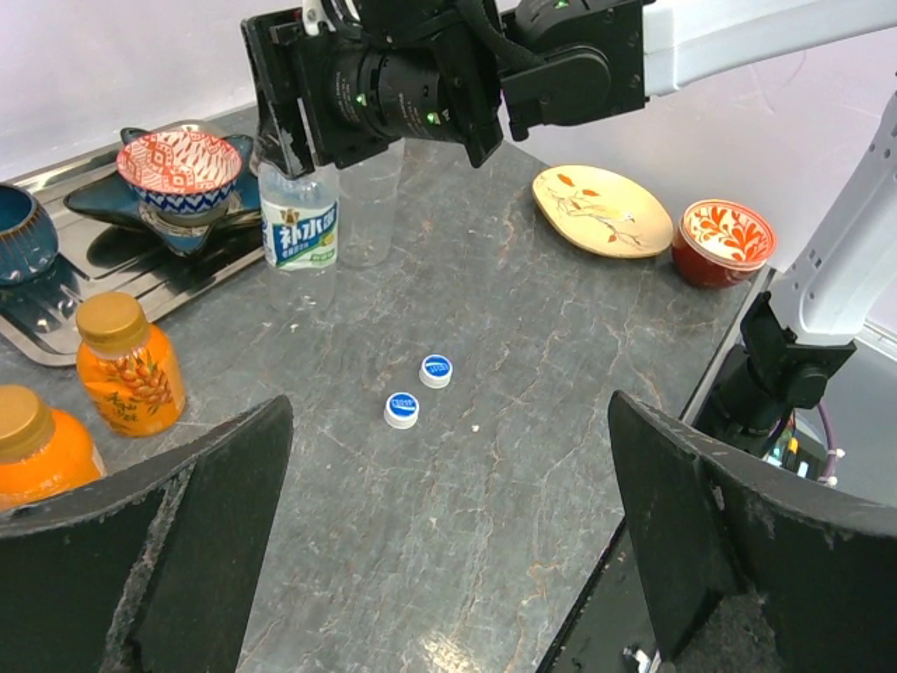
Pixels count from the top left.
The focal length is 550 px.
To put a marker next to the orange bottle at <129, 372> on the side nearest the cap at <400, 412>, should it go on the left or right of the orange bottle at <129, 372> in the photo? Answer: Right
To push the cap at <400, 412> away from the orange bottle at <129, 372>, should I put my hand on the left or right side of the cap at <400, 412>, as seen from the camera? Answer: Left
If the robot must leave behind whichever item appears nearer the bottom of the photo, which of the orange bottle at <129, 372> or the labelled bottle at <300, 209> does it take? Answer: The labelled bottle
